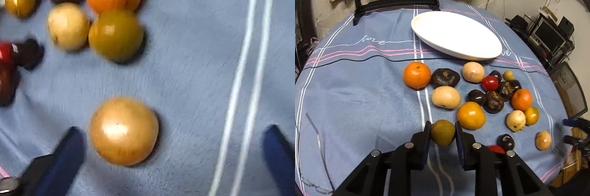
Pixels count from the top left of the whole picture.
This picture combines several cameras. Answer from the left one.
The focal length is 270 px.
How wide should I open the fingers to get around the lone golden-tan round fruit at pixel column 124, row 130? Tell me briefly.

About 4.6 centimetres.

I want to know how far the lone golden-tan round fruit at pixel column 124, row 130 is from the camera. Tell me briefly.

Somewhere near 16.0 centimetres.

